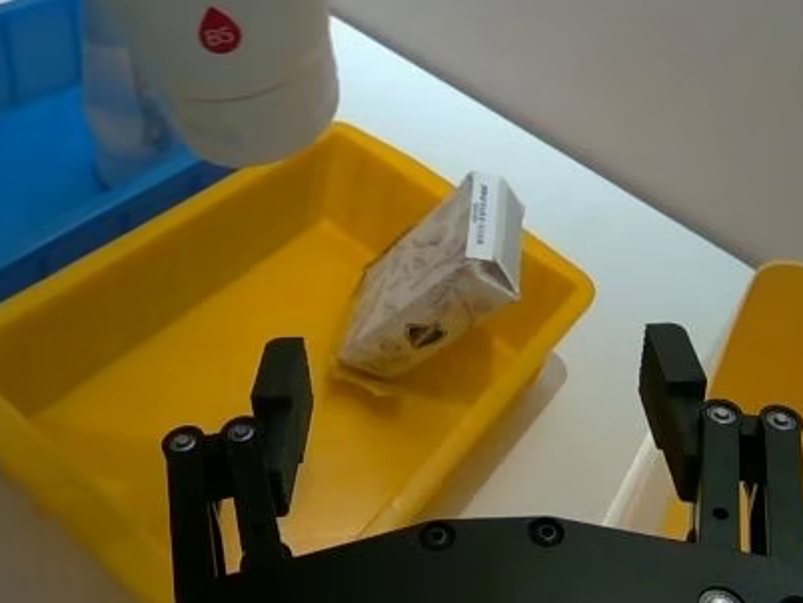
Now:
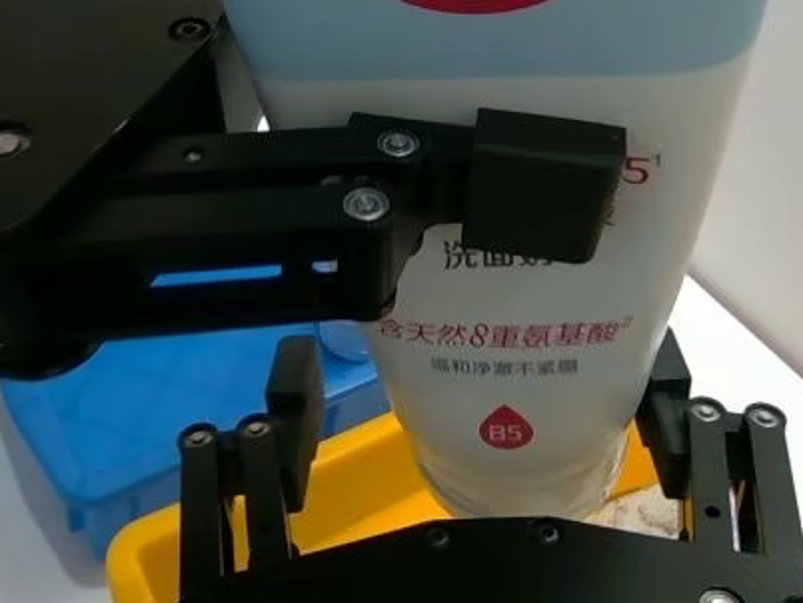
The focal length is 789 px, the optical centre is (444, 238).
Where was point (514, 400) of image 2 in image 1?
[216, 0]
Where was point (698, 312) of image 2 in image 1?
[448, 100]
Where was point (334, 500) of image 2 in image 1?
[144, 293]
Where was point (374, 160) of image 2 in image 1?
out of view
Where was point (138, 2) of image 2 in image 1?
out of view
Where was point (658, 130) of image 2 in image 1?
out of view
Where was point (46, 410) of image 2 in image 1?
out of view
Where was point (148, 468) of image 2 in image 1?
out of view
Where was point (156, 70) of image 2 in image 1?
out of view
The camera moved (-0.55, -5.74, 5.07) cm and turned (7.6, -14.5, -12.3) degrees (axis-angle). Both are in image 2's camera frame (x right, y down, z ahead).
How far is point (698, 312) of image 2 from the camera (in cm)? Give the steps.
Same point in image 1: (448, 100)
Lens distortion: small
Corrected for the turn = (448, 100) rotated by (-7.6, 14.5, 12.3) degrees = (669, 229)
Parallax in y = 229 - 312 = -83 px
Pixels from centre = 229 - 238 = -9 px
Depth = (focal length × move down - pixels from centre × move ahead) / parallax = (789 × (-5.74) - (-9) × 5.07) / (-83) = (-4528.86 - (-45.63)) / (-83) = -4483.23 / (-83) = 54.0 cm
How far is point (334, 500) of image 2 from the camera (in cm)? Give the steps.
Same point in image 1: (144, 293)
Lens distortion: small
Corrected for the turn = (144, 293) rotated by (-7.6, 14.5, 12.3) degrees = (338, 351)
Parallax in y = 351 - 500 = -149 px
Pixels from centre = 351 - 238 = 113 px
Depth = (focal length × move down - pixels from centre × move ahead) / parallax = (789 × (-5.74) - 113 × 5.07) / (-149) = (-4528.86 - 572.91) / (-149) = -5101.77 / (-149) = 34.2 cm
